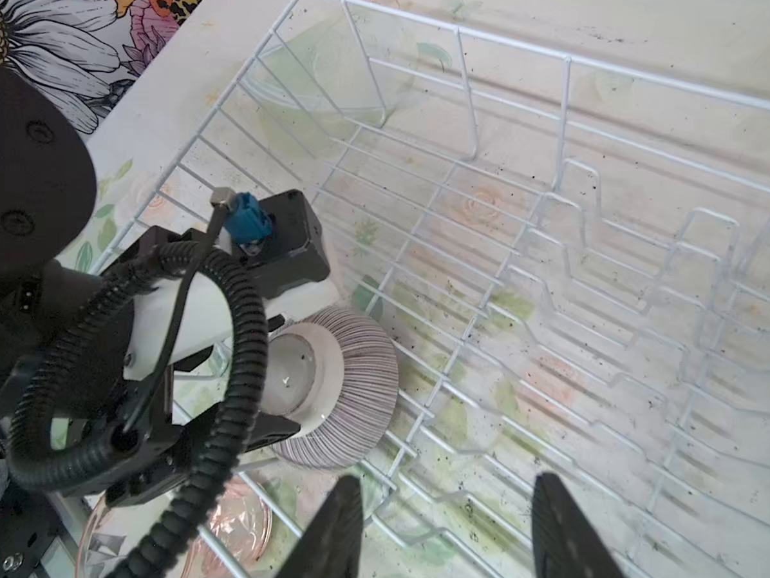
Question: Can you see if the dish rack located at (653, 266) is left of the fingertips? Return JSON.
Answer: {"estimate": false}

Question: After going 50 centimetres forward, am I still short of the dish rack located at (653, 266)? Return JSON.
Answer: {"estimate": false}

